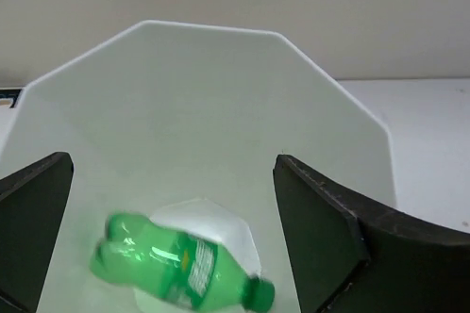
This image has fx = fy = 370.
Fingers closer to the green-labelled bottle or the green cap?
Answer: the green-labelled bottle
